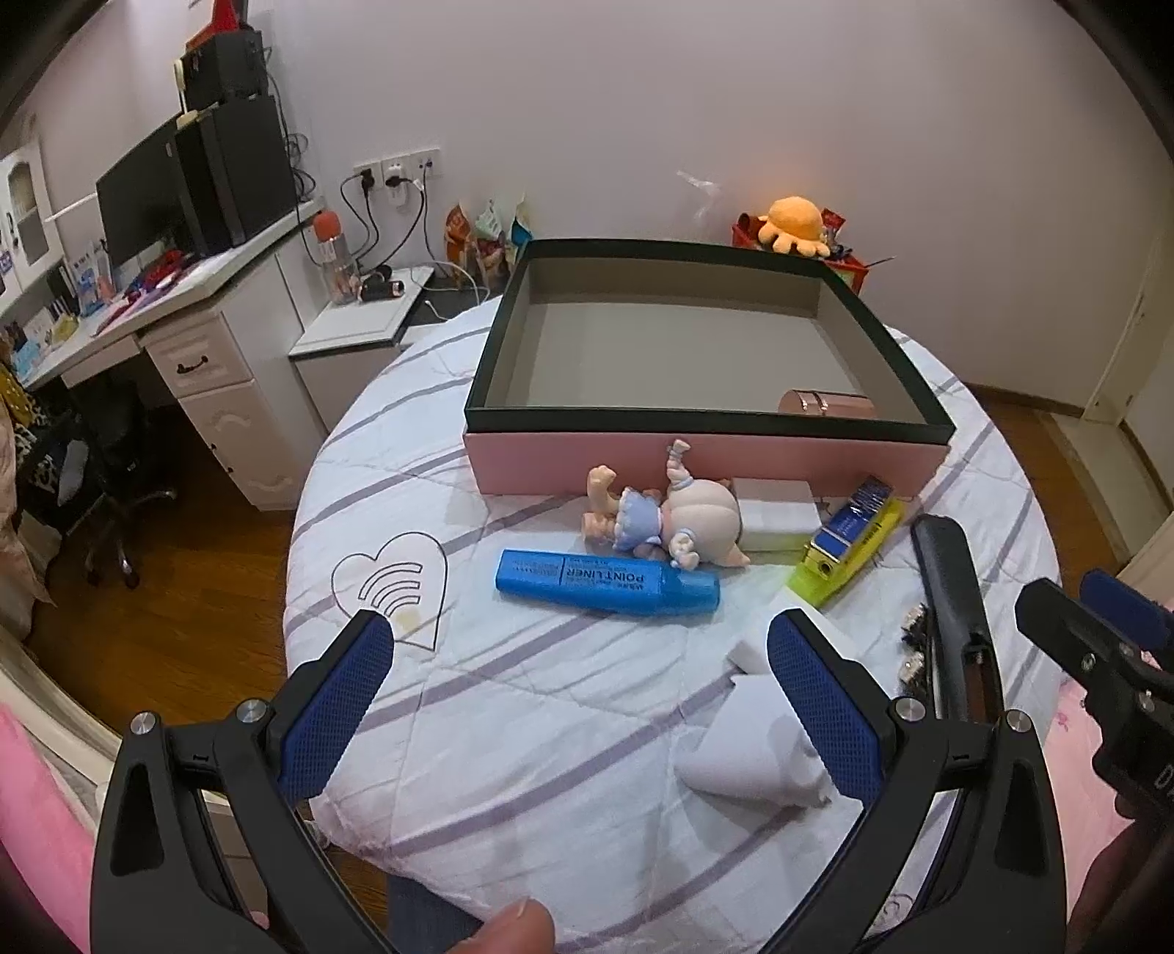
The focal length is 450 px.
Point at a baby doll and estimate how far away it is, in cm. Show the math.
Position in the image: (695, 525)
Endpoints: (591, 511), (736, 501)
Span in pixels = √((736 − 591)² + (511 − 501)²) = 145 px
Actual span ≈ 7.0 cm
Distance = focal length × actual span ÷ span in pixels = 450 × 7.0 ÷ 145 = 21.7 cm
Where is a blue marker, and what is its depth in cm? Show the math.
Position in the image: (621, 584)
Endpoints: (498, 568), (719, 598)
Span in pixels = √((719 − 498)² + (598 − 568)²) = 223 px
Actual span ≈ 10.3 cm
Distance = focal length × actual span ÷ span in pixels = 450 × 10.3 ÷ 223 = 20.8 cm
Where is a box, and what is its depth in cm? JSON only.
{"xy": [617, 346], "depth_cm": 33.8}
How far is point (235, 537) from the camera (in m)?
1.11
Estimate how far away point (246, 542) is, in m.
1.10
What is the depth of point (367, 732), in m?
0.16
